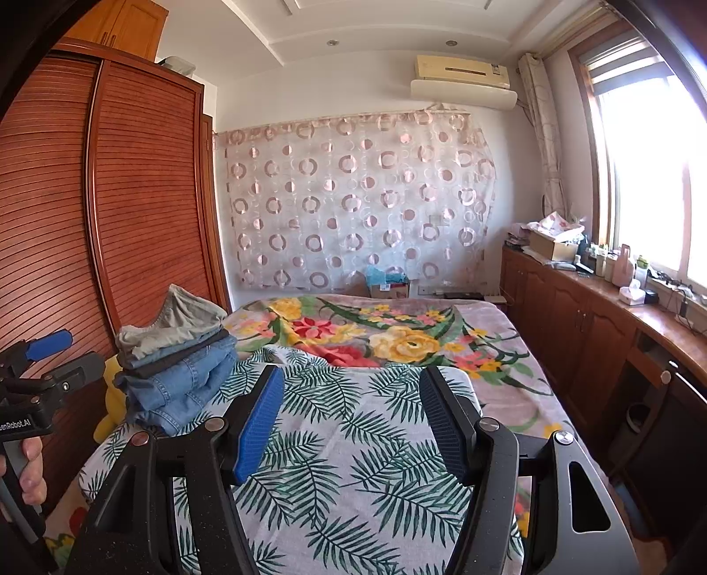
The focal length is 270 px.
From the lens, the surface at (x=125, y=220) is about 0.72 metres away.
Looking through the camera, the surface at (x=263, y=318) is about 1.44 metres away.
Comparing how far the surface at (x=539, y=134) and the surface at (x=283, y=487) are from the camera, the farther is the surface at (x=539, y=134).
